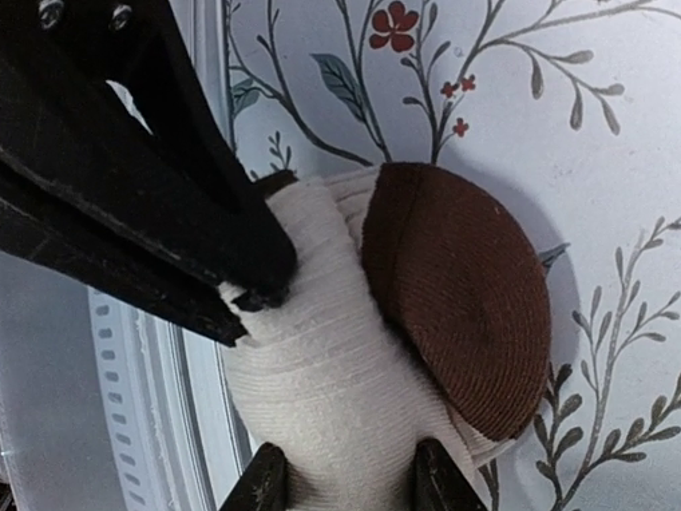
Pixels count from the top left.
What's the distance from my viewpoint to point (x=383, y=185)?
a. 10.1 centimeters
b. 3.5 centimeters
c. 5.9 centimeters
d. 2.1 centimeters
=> a.
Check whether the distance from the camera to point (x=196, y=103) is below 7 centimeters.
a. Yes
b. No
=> b.
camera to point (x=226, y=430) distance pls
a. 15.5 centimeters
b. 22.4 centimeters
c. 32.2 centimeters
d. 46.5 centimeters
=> a.
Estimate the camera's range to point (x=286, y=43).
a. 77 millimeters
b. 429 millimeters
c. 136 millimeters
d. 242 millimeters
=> c.
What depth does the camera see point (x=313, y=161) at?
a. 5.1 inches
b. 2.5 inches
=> a.
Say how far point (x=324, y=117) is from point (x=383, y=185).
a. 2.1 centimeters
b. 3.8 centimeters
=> b.
